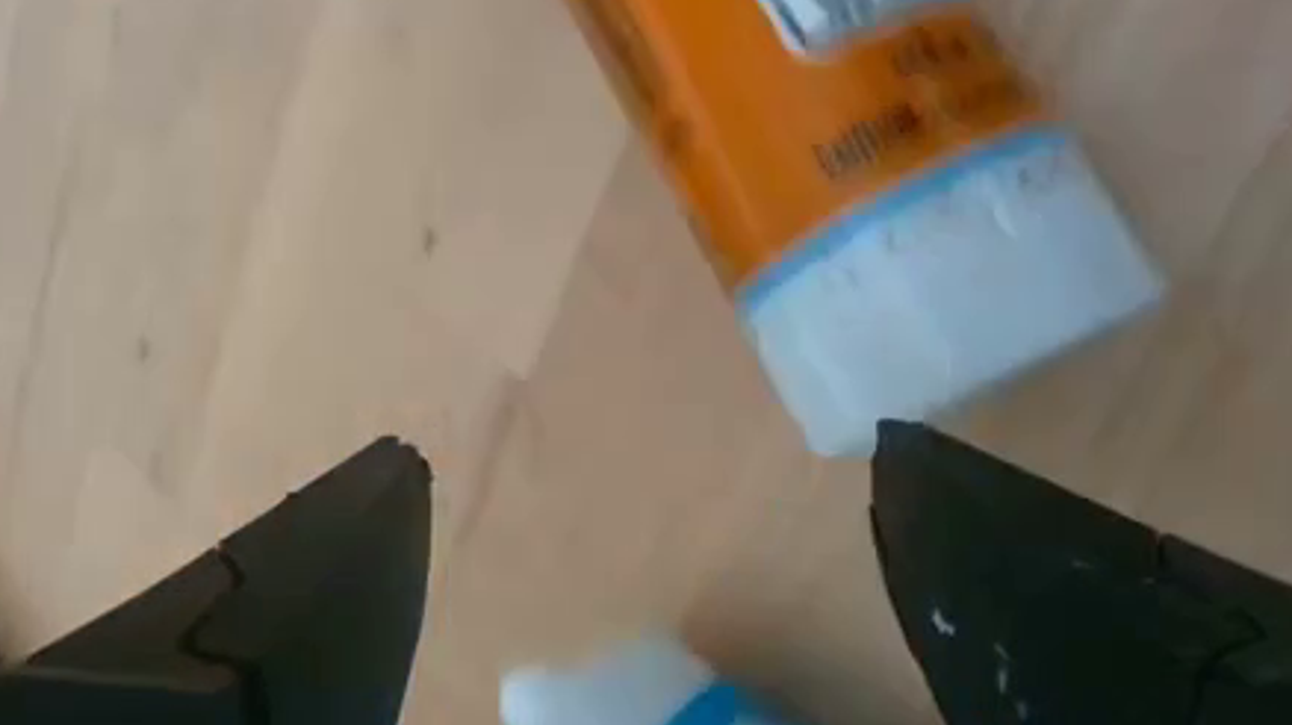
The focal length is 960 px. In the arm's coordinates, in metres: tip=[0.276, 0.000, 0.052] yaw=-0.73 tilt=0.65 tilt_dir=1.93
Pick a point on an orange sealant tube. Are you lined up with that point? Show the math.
Orange sealant tube: pixel (915, 234)
Where the gripper would land if lowered vertically: (757, 400)
Gap right in the image ≈ 0.023 m
Gap up in the image ≈ 0.024 m
Image right, in the arm's axes = (cos(yaw), sin(yaw)) = (cos(-0.73), sin(-0.73)) = (0.745, -0.667)
Image up, in the arm's axes = (-sin(yaw), cos(yaw)) = (0.667, 0.745)
Move = gap right × image right + gap up × image up = 0.023 × (0.745, -0.667) + 0.024 × (0.667, 0.745) = (0.033, 0.003) m
Target = tip + move = (0.276, 0.000) + (0.033, 0.003) = (0.309, 0.003) m
Length of the move = √(0.033² + 0.003²) = 0.033 m
Lined up (within 0.02 m)? 0.033 ≥ 0.02, so no
